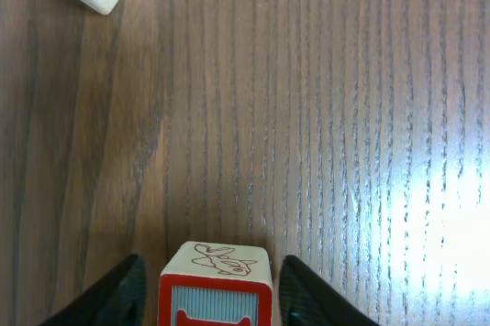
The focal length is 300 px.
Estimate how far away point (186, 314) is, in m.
0.076
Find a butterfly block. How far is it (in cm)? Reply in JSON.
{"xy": [217, 282], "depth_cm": 7.5}
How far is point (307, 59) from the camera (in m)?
0.100
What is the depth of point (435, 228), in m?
0.094
